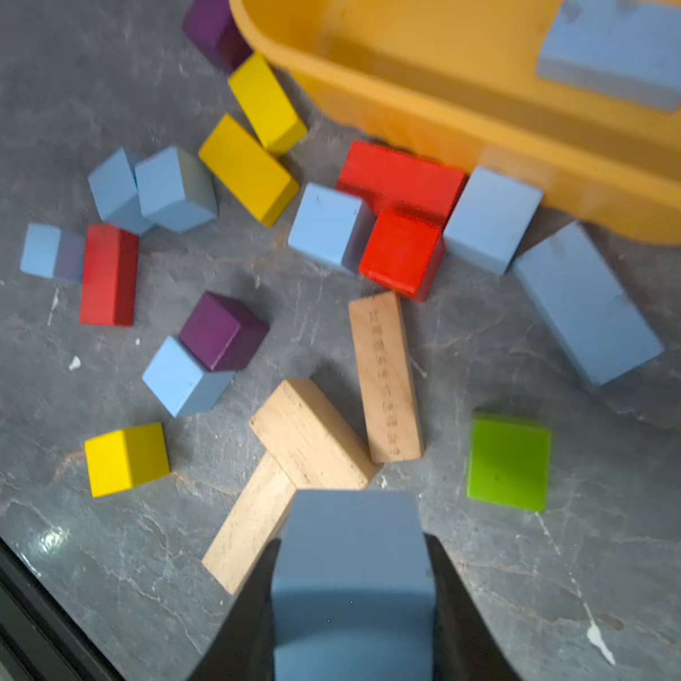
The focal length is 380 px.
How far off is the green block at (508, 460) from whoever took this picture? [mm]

Its depth is about 151 millimeters.

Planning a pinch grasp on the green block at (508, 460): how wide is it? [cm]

About 3.0 centimeters across.

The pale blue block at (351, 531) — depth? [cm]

I'd say 8.2 centimeters.

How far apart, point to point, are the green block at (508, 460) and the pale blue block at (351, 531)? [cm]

About 9.3 centimeters apart.

